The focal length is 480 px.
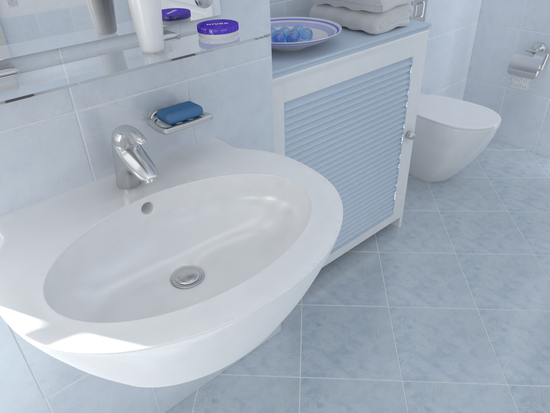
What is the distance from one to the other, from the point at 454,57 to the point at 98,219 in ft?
8.17

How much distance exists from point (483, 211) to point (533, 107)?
842mm

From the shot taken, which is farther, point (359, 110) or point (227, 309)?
point (359, 110)

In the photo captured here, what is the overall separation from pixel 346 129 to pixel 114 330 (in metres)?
1.21

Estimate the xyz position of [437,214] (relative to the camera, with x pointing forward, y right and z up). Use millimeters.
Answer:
(2333, 796, -41)

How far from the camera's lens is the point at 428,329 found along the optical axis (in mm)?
1733

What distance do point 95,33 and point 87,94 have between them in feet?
0.39

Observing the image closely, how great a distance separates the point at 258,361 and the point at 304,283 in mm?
977

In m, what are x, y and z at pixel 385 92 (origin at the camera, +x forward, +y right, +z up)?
(1.76, 0.41, 0.42)

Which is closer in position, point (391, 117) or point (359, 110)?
point (359, 110)

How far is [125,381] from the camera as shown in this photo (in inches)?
29.3

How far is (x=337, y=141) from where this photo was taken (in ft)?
5.50

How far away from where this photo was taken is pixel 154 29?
0.83 metres

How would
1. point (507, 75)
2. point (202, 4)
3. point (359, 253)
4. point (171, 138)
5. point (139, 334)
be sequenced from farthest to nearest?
1. point (507, 75)
2. point (359, 253)
3. point (171, 138)
4. point (202, 4)
5. point (139, 334)

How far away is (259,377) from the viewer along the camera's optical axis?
1.58m

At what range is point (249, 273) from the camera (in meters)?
0.94

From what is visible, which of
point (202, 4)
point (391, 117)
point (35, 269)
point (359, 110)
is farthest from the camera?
point (391, 117)

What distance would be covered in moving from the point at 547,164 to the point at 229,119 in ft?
7.43

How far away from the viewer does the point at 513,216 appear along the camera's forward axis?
7.55 feet

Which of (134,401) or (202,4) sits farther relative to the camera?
(134,401)

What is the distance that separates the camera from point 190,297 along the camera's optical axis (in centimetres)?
90

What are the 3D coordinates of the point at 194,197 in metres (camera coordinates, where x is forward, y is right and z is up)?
(1.03, -0.17, 0.02)

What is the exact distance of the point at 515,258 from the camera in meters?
2.04
